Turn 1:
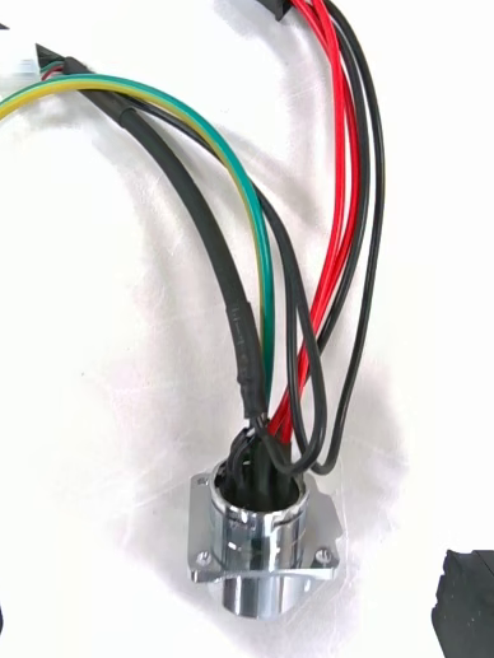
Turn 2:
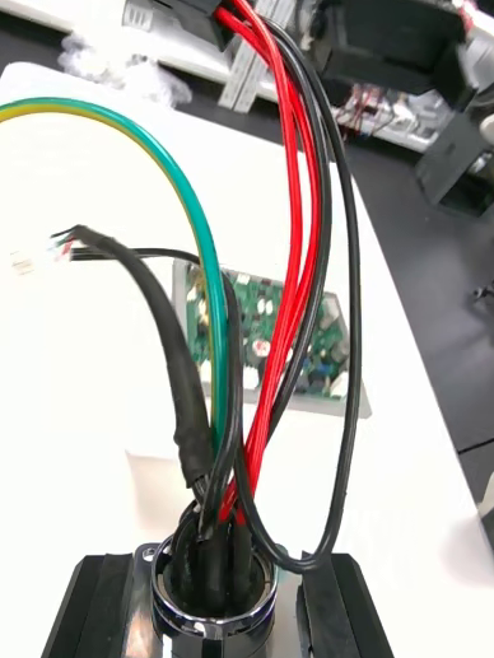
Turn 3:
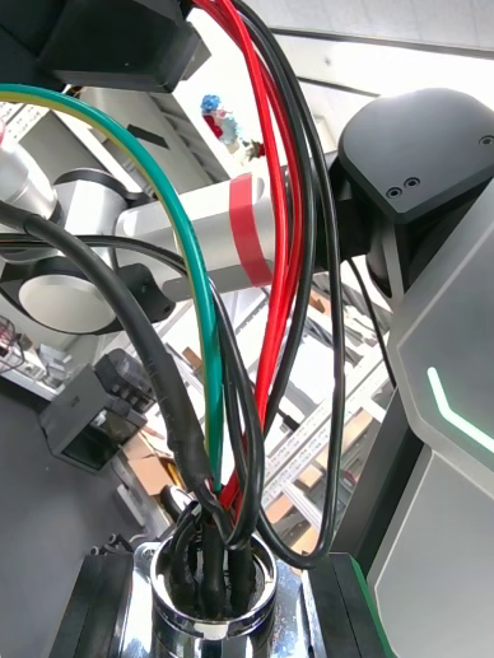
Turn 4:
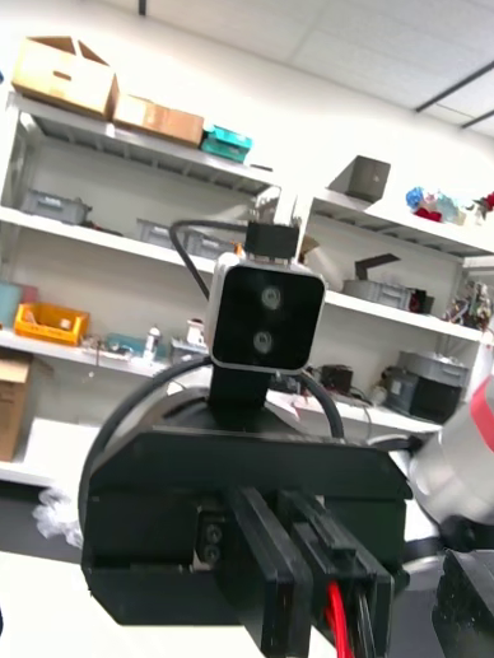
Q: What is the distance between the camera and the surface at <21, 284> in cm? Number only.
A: 263.8
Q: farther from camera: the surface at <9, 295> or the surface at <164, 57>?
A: surface at <164, 57>
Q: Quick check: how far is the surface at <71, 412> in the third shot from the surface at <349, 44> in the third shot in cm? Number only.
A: 259.9
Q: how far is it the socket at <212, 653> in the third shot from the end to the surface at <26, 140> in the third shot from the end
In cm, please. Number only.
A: 86.0
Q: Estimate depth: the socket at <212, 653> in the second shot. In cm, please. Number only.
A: 8.8
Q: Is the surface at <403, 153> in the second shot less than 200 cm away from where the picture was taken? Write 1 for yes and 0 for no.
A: 0
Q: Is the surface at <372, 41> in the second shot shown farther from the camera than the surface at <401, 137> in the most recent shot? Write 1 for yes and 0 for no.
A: 0
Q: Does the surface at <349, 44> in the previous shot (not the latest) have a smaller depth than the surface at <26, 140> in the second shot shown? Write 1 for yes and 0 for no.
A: 0
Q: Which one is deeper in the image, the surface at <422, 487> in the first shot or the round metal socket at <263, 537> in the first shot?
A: surface at <422, 487> in the first shot
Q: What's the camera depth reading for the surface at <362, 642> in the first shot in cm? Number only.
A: 13.2
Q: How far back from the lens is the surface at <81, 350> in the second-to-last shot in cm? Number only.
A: 324.3
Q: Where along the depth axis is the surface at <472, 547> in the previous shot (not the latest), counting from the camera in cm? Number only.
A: 20.5
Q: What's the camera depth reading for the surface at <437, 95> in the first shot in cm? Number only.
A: 13.5
